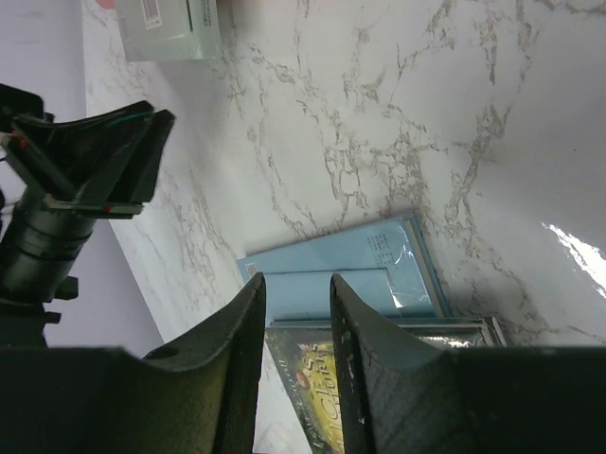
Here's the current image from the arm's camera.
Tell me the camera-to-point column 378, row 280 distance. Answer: 8.8 in
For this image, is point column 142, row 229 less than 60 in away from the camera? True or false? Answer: True
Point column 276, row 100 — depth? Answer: 10.5 in
